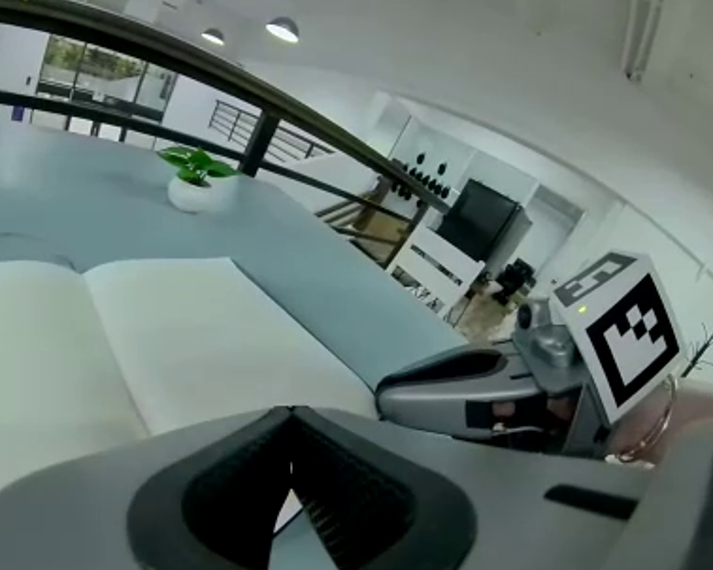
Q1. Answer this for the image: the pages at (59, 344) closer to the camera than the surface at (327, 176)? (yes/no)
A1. Yes.

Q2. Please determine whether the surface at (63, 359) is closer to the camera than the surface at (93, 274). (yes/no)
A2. Yes.

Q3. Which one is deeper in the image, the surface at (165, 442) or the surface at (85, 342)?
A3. surface at (85, 342)

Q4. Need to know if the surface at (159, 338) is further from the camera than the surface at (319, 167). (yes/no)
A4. No.

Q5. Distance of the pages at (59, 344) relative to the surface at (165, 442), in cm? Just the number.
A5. 11.3

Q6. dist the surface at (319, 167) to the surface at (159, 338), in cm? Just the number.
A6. 306.6

